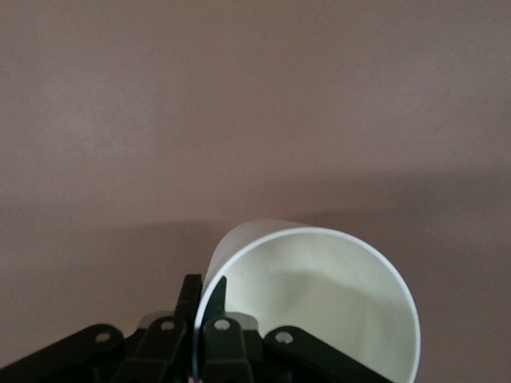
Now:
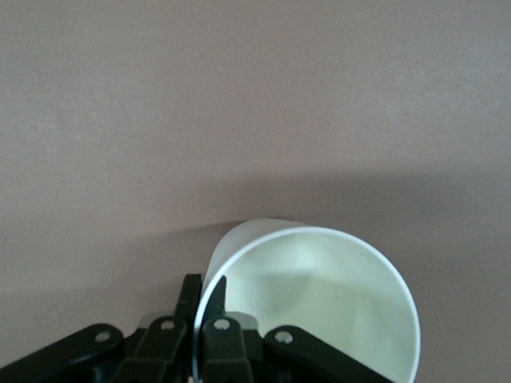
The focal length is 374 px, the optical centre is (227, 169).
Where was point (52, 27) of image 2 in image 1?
[24, 88]
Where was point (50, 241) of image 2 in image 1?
[21, 246]
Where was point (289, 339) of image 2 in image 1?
on the gripper
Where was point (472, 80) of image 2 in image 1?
[349, 133]
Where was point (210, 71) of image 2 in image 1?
[140, 123]
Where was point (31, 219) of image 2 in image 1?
[7, 230]
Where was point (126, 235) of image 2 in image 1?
[75, 244]
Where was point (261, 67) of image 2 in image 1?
[179, 120]
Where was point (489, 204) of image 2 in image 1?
[361, 233]
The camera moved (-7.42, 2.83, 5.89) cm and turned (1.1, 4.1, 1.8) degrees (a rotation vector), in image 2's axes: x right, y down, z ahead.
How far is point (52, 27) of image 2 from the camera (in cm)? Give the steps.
Match in image 1: (24, 88)
Lens distortion: small
Corrected for the turn = (24, 88) rotated by (-1.1, -4.1, -1.8) degrees = (-14, 99)
Parallax in y = 99 - 27 = 72 px
Pixels from centre = 99 - 169 = -70 px
Depth = (focal length * move down - pixels from centre * move ahead) / parallax = (374 * 2.83 - (-70) * 5.89) / 72 = (1058.42 - (-412.3)) / 72 = 1470.72 / 72 = 20.4 cm
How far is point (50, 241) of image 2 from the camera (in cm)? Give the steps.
Match in image 1: (21, 246)
Lens distortion: small
Corrected for the turn = (21, 246) rotated by (-1.1, -4.1, -1.8) degrees = (-14, 264)
Parallax in x = -14 - 50 = -64 px
Pixels from centre = -14 - 227 = -241 px
Depth = (focal length * move right - pixels from centre * move ahead) / parallax = (374 * (-7.42) - (-241) * 5.89) / (-64) = (-2775.08 - (-1419.49)) / (-64) = -1355.59 / (-64) = 21.2 cm
